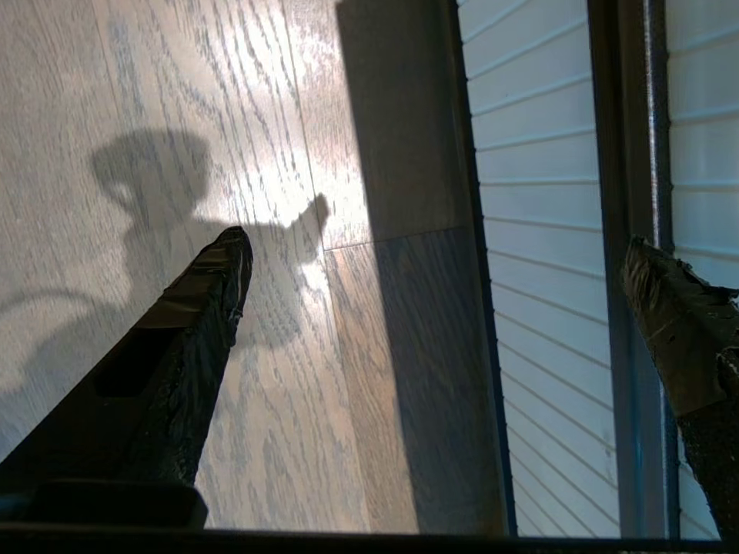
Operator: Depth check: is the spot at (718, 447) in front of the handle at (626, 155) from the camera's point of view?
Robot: Yes.
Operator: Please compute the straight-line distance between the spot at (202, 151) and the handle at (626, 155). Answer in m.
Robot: 0.312 meters.
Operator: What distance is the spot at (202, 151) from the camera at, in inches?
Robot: 15.2 inches.
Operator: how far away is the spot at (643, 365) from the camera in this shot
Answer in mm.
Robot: 188 millimeters.
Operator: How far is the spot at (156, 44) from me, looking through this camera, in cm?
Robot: 36.9 centimeters.
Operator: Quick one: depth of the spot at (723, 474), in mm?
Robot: 80 millimeters.
